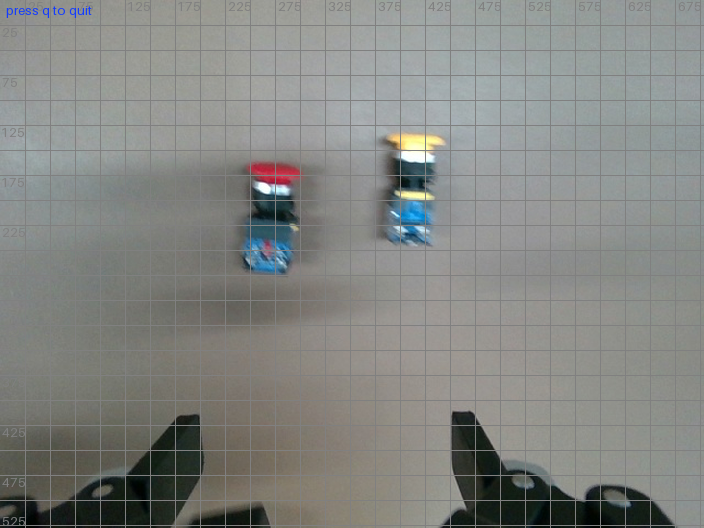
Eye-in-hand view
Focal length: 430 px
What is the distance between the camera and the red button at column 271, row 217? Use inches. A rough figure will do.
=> ~12 inches.
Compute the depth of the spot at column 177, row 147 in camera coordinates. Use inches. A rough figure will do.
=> ~12 inches.
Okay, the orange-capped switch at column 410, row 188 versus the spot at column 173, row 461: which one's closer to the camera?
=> The spot at column 173, row 461.
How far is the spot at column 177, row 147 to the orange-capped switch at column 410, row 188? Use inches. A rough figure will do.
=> ~7 inches.
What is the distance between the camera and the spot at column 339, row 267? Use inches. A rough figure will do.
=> ~14 inches.
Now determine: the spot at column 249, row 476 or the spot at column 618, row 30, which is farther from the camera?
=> The spot at column 249, row 476.
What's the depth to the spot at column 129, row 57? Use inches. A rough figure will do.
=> ~12 inches.
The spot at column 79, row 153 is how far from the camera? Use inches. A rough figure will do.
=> ~12 inches.
